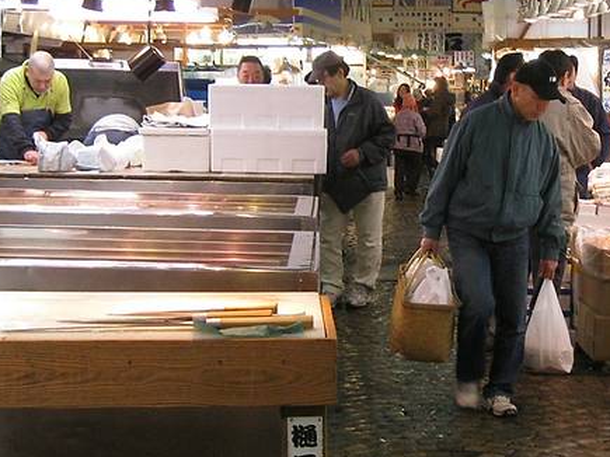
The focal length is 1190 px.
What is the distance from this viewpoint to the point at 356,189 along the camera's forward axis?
407 inches

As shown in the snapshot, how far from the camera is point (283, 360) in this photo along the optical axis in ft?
10.6

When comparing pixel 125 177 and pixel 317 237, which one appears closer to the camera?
pixel 317 237

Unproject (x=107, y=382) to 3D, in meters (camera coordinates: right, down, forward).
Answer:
(-0.51, 0.40, 3.20)

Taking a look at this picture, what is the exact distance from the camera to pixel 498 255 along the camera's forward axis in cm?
691

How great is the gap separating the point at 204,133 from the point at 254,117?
365mm

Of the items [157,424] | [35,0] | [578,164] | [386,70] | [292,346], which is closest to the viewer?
[292,346]

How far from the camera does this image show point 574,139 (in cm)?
864

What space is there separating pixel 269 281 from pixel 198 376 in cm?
104

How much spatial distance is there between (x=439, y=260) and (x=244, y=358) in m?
3.44

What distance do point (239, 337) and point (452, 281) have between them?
12.6ft

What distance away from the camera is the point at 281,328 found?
327cm

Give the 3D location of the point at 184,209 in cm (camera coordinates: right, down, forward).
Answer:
(-65, -10, 659)

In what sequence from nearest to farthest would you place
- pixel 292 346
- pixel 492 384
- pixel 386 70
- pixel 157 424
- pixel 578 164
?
pixel 292 346 < pixel 157 424 < pixel 492 384 < pixel 578 164 < pixel 386 70

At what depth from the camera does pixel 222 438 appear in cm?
394

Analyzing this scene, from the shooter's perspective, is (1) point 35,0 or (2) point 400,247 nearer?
(1) point 35,0

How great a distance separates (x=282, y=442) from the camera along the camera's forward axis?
331 centimetres

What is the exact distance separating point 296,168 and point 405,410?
1994 mm

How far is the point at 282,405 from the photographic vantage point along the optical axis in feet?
10.7

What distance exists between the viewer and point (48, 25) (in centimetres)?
1506

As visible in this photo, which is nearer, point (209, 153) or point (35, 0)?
point (209, 153)

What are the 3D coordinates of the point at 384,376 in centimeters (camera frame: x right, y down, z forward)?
(54, 100, 807)

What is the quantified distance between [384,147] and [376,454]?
4.39 m
